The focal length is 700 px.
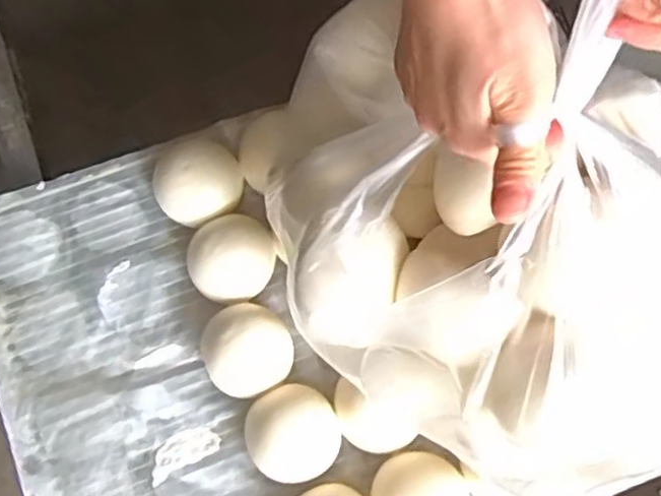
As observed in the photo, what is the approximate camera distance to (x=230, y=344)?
26.29 inches

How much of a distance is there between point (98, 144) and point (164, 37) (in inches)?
8.65

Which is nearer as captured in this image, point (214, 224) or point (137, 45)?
point (214, 224)

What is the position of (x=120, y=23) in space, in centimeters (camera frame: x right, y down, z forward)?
(-35.8, -38.1, 119.0)

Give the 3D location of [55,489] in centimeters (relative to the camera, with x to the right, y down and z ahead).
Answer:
(-27.1, 23.7, 68.8)

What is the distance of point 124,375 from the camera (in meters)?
0.715

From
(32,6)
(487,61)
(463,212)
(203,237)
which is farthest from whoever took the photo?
(32,6)

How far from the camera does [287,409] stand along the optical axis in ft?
2.171

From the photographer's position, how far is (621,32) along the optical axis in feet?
0.987

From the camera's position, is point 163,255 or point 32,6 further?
point 32,6

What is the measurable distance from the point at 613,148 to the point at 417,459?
0.408 m

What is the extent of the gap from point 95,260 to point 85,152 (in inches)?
20.71

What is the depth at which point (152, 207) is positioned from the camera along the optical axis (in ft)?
2.465

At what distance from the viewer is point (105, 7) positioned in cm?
121.6

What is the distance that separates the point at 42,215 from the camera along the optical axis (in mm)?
739

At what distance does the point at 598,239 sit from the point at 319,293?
0.160 m

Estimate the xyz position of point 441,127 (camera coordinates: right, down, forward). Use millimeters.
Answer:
(51, -56, 323)

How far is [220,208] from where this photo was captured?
0.711 m

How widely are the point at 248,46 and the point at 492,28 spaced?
103.3 centimetres

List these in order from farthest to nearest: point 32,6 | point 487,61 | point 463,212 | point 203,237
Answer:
1. point 32,6
2. point 203,237
3. point 463,212
4. point 487,61

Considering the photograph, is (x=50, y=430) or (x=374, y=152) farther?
(x=50, y=430)

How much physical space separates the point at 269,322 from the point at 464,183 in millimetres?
329

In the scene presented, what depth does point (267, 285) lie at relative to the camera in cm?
72.8
